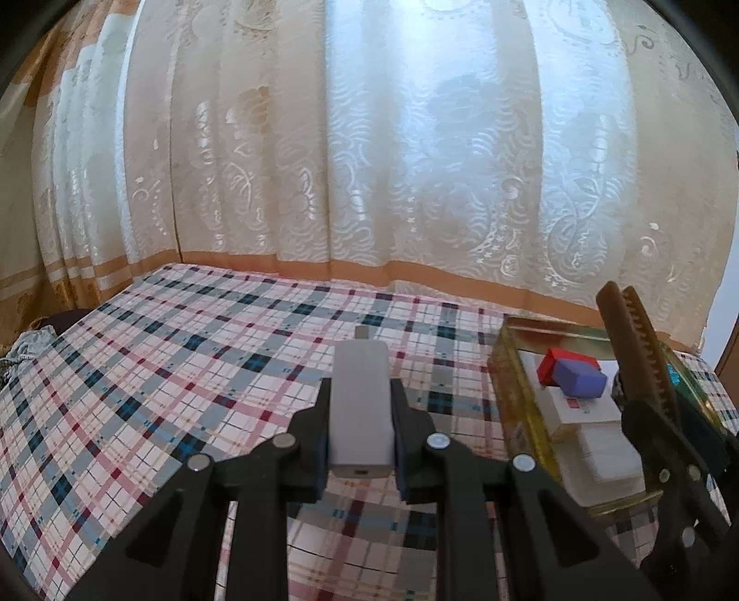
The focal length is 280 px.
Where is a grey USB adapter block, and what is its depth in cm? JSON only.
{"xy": [361, 407], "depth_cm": 9.0}
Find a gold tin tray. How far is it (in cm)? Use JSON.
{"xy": [517, 370], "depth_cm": 18.6}
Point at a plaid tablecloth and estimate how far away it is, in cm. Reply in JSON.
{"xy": [185, 384], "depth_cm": 21.5}
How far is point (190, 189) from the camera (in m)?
0.374
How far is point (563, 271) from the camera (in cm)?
31.0
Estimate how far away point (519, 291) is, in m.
0.344
